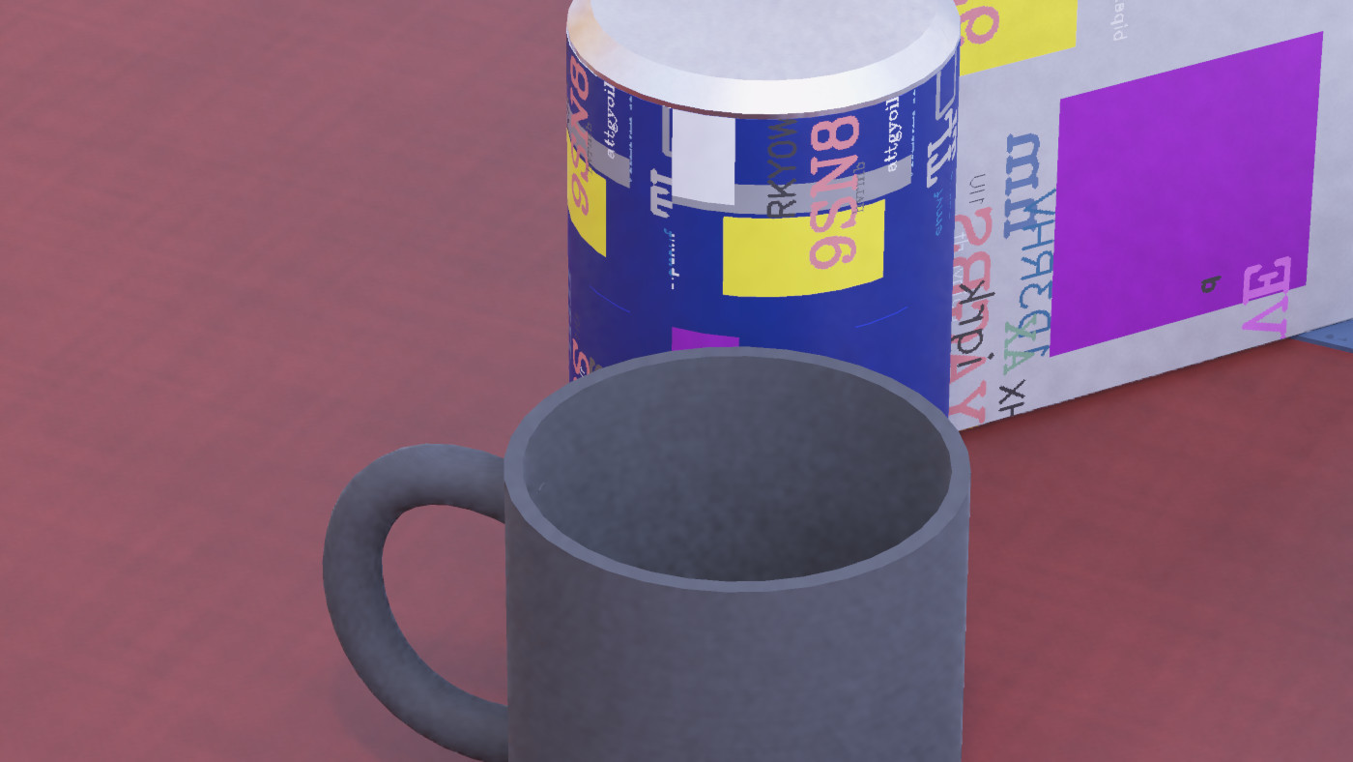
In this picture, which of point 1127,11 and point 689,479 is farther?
point 1127,11

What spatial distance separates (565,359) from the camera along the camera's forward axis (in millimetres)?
1088

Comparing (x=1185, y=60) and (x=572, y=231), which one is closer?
(x=572, y=231)

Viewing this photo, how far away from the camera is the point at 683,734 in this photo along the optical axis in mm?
880

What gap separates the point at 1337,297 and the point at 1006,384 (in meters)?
0.074

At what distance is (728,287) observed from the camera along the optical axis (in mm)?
940

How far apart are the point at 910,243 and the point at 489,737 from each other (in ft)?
0.355

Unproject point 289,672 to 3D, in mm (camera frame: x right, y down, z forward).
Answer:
(-68, 51, 995)

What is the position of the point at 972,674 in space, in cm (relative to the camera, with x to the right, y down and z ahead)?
(5.2, 5.1, 99.5)

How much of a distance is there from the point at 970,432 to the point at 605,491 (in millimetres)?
150

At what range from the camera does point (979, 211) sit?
1039 millimetres

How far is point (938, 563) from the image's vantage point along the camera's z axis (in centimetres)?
88.3

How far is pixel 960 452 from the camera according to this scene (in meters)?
0.901

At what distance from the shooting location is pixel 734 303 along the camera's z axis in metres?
0.941

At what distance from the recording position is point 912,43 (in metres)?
0.936

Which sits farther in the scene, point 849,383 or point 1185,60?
point 1185,60

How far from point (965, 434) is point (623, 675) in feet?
0.652
